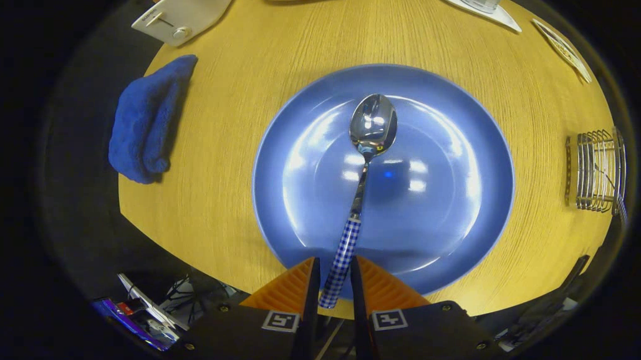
Question: From this vantage point, how far off is the spoon at (364, 172)? Use inches.
Answer: approx. 6.3in

Question: Is the blue plate at (464, 154) in excess of 10in from the lens? Write 1 for yes and 0 for no.
Answer: 0

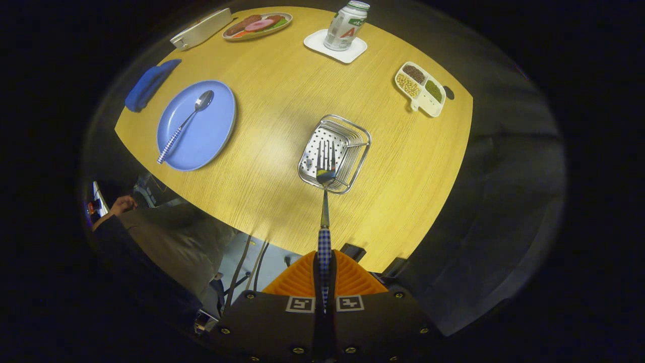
Question: From this vantage point, how far off is the spot at (425, 237)? Use inches.
Answer: approx. 15.7in

Question: Is the spot at (218, 142) in excess of 20in from the lens? Write 1 for yes and 0 for no.
Answer: 0

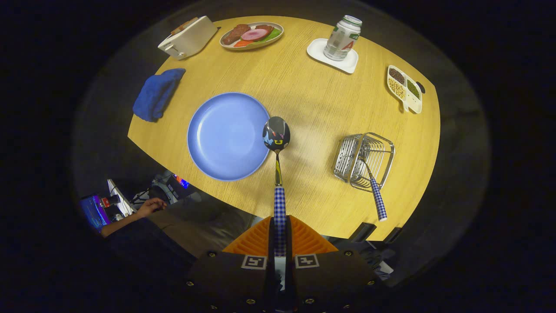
Question: From this vantage point, how far off is the spot at (385, 107)? Use inches.
Answer: approx. 11.0in

Question: Is the round wooden tabletop at (313, 100) in excess of 20in from the lens? Write 1 for yes and 0 for no.
Answer: 0

